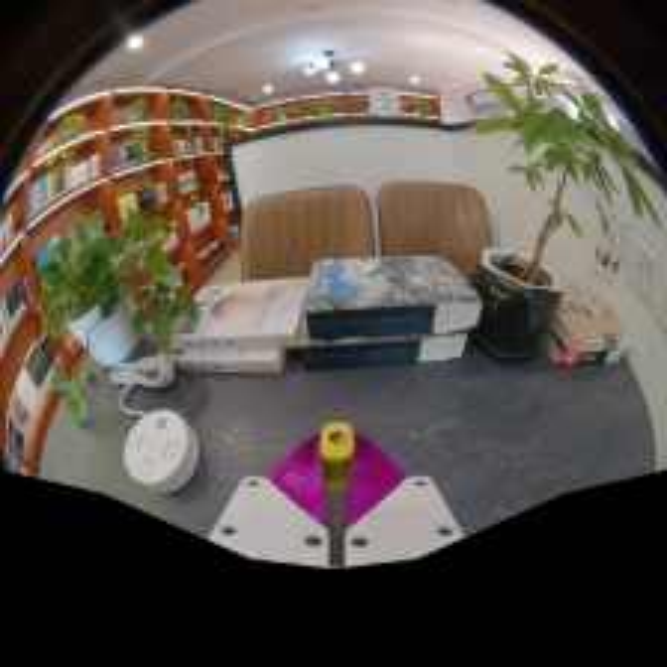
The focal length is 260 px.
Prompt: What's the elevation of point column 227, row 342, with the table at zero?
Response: Approximately 39 mm.

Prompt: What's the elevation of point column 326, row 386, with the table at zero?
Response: Approximately 0 mm.

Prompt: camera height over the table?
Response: Approximately 238 mm.

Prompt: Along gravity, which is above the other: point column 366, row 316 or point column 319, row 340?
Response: Point column 366, row 316.

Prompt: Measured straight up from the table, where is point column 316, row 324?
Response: Approximately 67 mm.

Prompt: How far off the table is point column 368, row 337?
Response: Approximately 44 mm.

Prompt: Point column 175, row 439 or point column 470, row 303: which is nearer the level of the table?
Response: Point column 175, row 439.

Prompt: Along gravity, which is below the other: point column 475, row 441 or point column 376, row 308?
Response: Point column 475, row 441.

